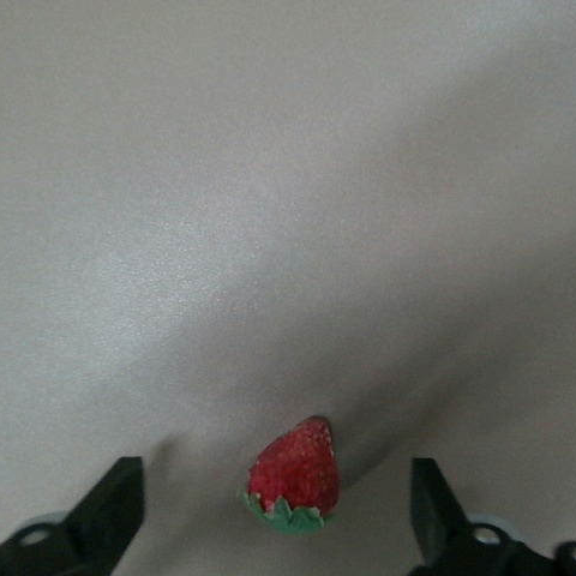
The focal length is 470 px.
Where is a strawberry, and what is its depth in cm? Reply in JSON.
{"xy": [292, 492], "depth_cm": 14.4}
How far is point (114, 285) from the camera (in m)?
0.165
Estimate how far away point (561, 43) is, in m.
0.183
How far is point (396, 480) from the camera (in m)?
0.169
